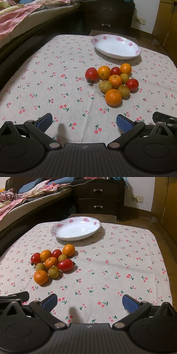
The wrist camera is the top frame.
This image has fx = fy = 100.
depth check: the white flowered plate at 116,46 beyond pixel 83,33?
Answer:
No
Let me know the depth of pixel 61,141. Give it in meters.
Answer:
Around 0.153 meters
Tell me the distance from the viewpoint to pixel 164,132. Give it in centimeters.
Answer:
Around 6.7 centimeters
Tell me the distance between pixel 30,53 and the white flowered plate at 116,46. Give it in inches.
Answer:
Around 13.3 inches
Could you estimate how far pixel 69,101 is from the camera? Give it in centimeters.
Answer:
Around 20.7 centimeters
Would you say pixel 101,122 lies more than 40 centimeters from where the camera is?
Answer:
No
